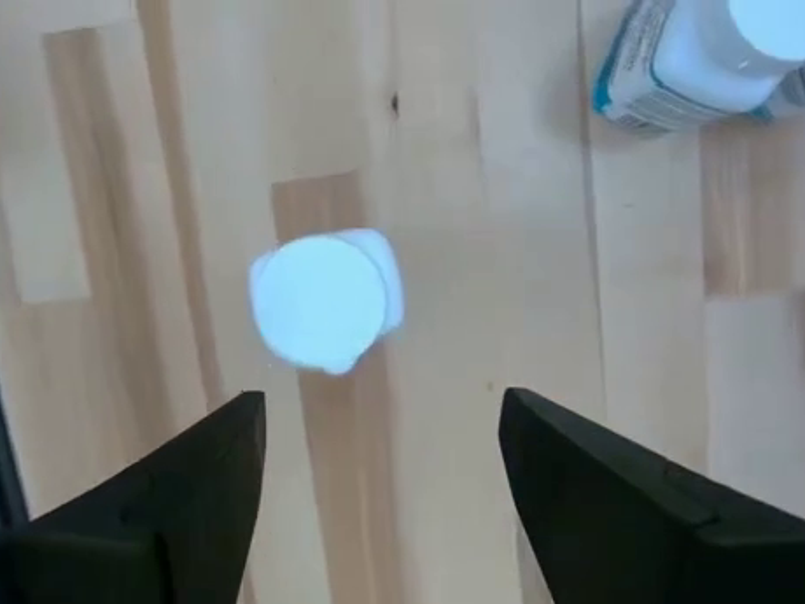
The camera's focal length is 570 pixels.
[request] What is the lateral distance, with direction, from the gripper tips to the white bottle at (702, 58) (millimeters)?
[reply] 95 mm right
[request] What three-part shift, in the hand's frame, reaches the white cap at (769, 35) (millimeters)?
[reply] 102 mm right / 73 mm up / 67 mm forward
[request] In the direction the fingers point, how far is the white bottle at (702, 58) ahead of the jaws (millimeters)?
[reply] 83 mm
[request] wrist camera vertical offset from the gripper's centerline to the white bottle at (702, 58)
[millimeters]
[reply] 69 mm up
